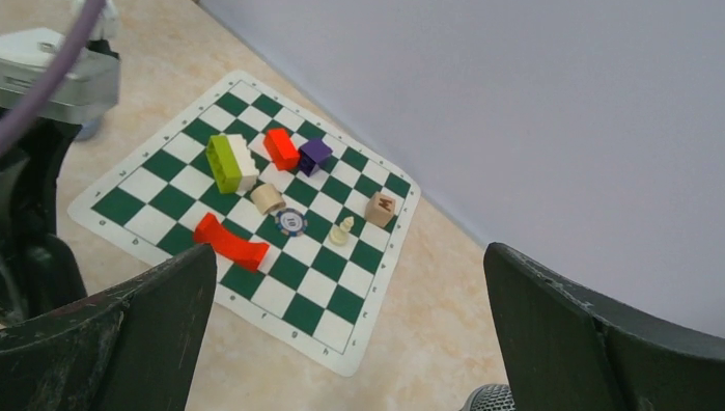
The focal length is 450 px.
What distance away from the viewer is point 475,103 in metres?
0.592

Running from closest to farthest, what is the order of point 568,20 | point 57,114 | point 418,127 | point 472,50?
point 57,114 → point 568,20 → point 472,50 → point 418,127

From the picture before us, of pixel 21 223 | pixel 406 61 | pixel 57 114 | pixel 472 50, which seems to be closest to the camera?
pixel 57 114

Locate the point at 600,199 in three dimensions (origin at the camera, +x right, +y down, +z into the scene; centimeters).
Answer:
(30.4, -0.7, 57.2)

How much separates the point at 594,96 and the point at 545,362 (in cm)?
49.7

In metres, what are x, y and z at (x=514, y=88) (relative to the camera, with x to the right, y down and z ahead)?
(0.191, -0.146, 0.557)

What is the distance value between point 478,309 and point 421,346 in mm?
114

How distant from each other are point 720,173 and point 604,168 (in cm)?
11.5

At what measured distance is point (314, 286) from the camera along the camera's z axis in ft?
1.666

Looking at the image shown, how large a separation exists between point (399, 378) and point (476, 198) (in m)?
0.293

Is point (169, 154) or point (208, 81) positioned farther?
point (208, 81)

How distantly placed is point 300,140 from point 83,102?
43.9cm

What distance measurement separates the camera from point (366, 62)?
647mm

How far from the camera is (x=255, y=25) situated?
2.350 ft

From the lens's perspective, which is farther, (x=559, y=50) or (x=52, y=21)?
(x=52, y=21)

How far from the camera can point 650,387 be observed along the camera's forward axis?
67mm

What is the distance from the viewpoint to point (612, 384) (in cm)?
7.7

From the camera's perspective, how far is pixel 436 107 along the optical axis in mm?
625

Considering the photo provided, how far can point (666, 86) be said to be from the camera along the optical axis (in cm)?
47.4

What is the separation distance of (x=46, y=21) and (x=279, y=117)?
0.319m

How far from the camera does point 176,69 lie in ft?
2.019

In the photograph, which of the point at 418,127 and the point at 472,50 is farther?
the point at 418,127

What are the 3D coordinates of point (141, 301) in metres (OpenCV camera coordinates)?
(-0.048, 0.021, 0.097)
